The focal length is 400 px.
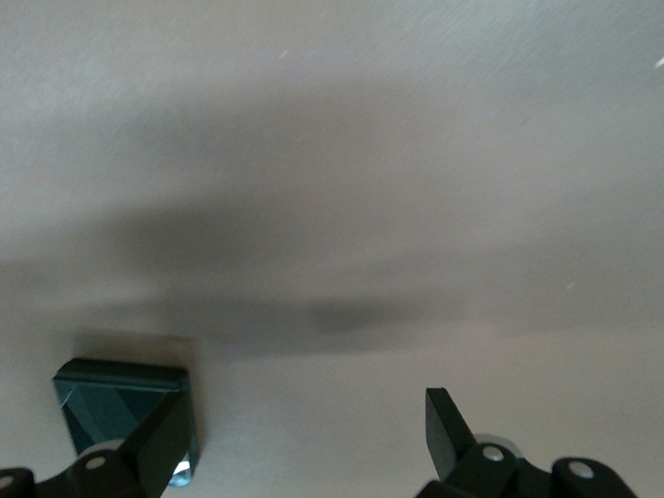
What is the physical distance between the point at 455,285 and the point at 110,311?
185 mm

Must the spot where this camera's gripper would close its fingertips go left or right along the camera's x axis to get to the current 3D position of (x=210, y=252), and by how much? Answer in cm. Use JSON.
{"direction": "left", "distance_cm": 5.1}

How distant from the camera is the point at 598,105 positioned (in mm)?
158

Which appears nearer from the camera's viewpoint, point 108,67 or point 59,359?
point 108,67

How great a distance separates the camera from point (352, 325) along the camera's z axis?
8.27 inches

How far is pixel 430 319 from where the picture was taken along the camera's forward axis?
20.5 centimetres

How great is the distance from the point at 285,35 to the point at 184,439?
0.517 feet

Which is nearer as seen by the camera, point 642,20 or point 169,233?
point 642,20

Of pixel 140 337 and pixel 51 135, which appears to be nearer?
pixel 51 135

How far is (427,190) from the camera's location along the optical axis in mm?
178

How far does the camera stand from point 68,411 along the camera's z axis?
0.765 feet

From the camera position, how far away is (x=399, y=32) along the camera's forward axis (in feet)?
0.504

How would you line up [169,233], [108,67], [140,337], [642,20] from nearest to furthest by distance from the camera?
[642,20] < [108,67] < [169,233] < [140,337]

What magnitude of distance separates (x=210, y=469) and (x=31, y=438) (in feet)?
0.399

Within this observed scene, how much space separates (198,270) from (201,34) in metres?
0.108

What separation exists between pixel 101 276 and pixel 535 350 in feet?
0.759

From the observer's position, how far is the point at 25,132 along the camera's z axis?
0.182 meters

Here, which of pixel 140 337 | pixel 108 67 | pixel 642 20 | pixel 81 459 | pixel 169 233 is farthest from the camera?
pixel 140 337

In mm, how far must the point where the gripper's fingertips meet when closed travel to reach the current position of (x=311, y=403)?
77

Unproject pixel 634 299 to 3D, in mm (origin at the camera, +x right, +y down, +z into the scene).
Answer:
(144, 23, 191)

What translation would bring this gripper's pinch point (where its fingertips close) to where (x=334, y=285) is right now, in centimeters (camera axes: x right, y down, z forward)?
(1.1, -4.2, 3.8)

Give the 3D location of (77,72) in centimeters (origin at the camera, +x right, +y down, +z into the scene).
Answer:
(-11.0, -7.6, 16.9)

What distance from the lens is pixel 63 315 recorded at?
22.4cm

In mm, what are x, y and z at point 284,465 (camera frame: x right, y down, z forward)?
(-32, 139, 259)

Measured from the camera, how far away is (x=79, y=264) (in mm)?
209

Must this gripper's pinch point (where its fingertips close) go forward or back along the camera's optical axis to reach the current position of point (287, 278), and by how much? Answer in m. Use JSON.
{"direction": "forward", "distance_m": 0.038}

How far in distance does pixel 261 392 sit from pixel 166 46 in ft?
0.603
